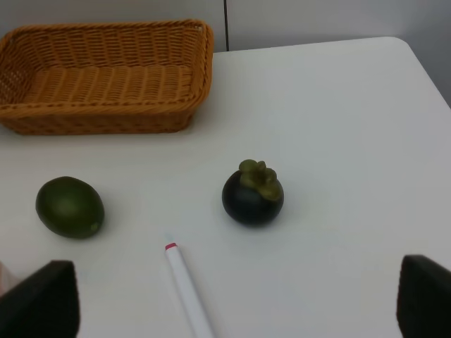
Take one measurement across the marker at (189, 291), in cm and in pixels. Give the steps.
Real span ~ 1.7 cm
Opposite edges: (179, 295), (197, 289)
Span in pixels = sqrt((197 - 179)**2 + (295 - 289)**2) = 19 px
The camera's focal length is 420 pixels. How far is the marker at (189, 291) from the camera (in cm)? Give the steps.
Depth = focal length * real span / span in pixels = 420 * 1.7 / 19 = 37.6 cm
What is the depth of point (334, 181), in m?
0.471
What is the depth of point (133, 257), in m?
0.423
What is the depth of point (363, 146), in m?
0.502
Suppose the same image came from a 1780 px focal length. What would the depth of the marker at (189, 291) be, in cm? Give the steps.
Depth = focal length * real span / span in pixels = 1780 * 1.7 / 19 = 159.3 cm
